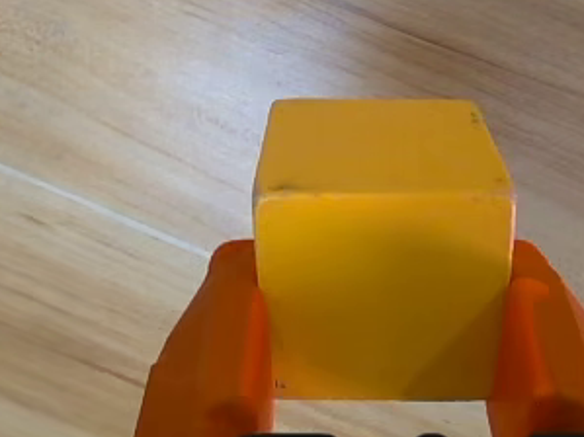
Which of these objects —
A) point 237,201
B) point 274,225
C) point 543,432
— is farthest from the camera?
point 237,201

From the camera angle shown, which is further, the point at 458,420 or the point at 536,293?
the point at 458,420

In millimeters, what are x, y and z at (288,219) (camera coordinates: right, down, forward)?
(0, 0, 120)

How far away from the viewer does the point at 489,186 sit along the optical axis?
0.118 meters

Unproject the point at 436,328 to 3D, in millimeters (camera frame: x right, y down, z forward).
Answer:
(24, 19, 127)

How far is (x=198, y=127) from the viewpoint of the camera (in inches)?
10.17

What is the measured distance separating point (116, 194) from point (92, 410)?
8.9cm

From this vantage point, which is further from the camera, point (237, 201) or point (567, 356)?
point (237, 201)

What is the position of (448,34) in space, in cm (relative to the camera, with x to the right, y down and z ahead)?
(4.9, -5.8, 23.7)

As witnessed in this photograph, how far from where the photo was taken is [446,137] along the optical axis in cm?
13.3

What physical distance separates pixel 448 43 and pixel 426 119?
0.108 metres

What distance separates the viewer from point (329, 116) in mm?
142

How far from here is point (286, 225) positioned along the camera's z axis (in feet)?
0.395

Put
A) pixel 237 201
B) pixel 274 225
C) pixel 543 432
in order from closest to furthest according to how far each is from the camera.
pixel 543 432 < pixel 274 225 < pixel 237 201

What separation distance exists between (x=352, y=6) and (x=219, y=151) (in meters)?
0.065

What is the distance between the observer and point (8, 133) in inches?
10.58

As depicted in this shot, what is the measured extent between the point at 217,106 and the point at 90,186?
0.054 metres

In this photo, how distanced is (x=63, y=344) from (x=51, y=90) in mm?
95

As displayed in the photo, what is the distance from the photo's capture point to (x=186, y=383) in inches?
4.18

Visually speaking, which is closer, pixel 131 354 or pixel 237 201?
pixel 237 201

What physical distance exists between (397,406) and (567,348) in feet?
0.587

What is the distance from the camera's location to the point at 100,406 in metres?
0.299

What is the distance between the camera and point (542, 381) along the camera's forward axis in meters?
0.102
